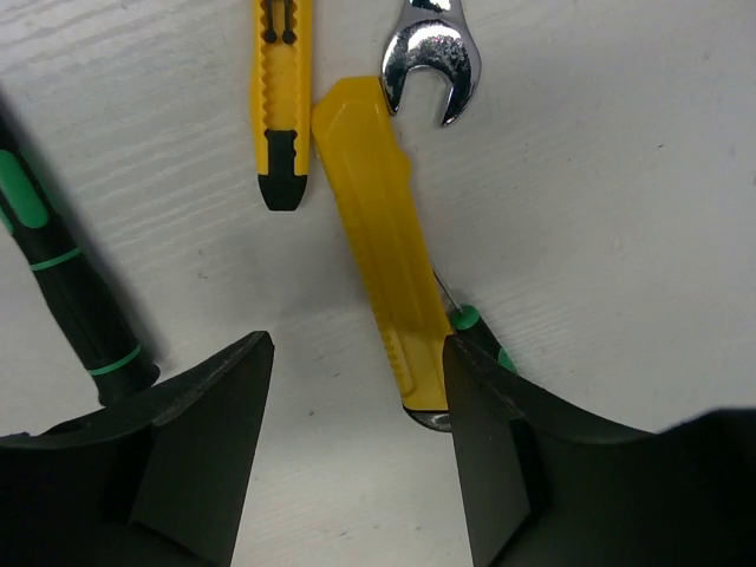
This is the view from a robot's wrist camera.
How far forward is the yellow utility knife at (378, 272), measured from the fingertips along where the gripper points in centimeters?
about 1.4cm

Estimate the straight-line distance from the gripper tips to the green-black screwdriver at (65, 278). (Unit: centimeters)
about 8.6cm

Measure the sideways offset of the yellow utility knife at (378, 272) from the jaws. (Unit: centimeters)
right by 0.7cm

